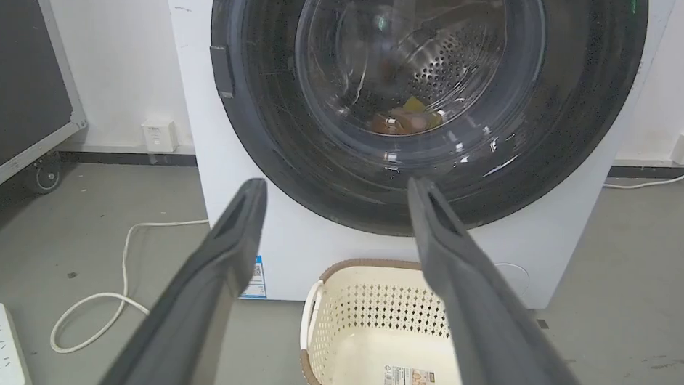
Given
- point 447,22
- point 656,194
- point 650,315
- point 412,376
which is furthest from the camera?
point 656,194

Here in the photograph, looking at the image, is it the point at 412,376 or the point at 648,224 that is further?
the point at 648,224

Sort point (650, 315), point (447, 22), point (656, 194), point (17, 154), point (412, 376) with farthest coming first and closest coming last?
point (656, 194), point (17, 154), point (650, 315), point (412, 376), point (447, 22)

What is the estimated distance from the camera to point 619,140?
0.48 m

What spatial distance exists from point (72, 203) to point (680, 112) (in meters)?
1.82

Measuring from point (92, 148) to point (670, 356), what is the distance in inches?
63.06

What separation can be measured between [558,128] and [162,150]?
1.12 meters

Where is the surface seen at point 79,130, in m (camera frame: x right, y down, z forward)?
(-0.829, -0.195, 1.098)

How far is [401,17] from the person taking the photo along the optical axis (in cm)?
44.3

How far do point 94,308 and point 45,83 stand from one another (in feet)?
2.20

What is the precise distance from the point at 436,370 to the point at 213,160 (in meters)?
0.50

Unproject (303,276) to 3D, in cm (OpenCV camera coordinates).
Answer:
(-6.8, 15.1, 65.7)

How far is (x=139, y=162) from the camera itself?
120.7 centimetres

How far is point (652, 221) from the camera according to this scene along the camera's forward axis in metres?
0.95

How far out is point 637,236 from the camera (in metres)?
0.90

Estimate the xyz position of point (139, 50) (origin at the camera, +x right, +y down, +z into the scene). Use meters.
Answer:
(-0.586, -0.411, 0.997)

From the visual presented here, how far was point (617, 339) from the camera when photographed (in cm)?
66.4

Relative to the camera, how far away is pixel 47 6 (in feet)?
3.00

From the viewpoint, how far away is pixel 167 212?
0.98 metres

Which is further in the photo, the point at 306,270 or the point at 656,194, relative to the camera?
the point at 656,194

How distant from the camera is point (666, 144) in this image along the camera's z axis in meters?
1.08

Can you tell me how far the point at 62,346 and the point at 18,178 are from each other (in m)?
0.65
